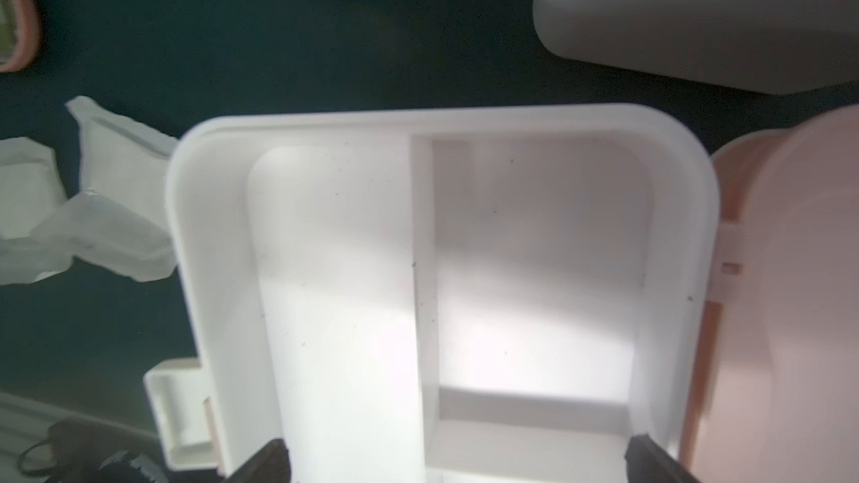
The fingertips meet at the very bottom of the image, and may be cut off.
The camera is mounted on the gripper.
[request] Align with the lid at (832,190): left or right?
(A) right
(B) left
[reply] (A)
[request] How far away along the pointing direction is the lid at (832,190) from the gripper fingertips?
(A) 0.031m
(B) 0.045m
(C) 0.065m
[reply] (B)
